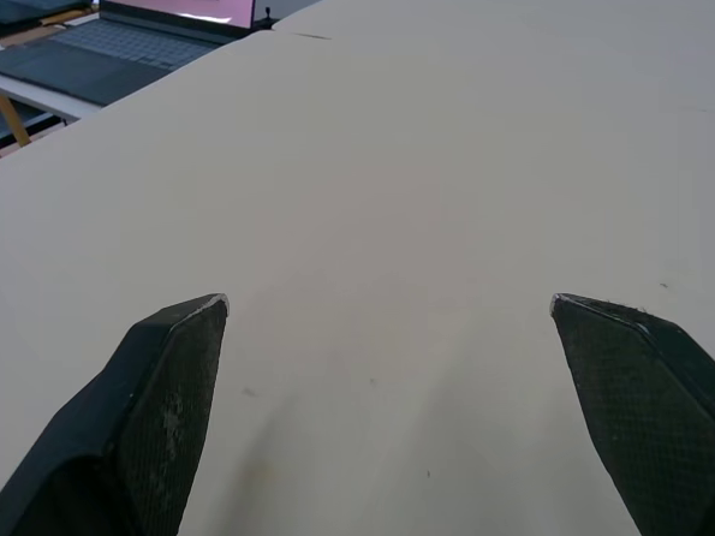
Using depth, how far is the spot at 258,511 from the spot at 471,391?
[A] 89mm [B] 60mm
[B]
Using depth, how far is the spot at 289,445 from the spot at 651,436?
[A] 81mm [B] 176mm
[A]
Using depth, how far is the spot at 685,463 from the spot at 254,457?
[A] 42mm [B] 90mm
[B]
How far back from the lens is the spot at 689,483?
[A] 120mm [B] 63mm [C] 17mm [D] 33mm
[B]
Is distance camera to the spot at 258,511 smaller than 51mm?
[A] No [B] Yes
[A]
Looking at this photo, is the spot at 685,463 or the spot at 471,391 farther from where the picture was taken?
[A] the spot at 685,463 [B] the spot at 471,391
[B]
